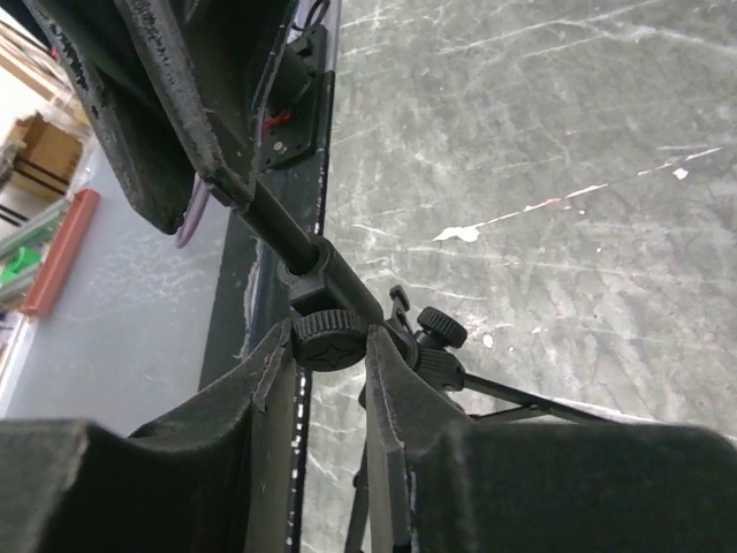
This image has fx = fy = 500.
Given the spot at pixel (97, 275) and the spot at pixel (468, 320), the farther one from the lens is the spot at pixel (97, 275).
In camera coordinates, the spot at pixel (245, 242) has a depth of 0.479m.
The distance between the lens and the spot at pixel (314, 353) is 0.137m.
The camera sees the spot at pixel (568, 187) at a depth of 0.320m.
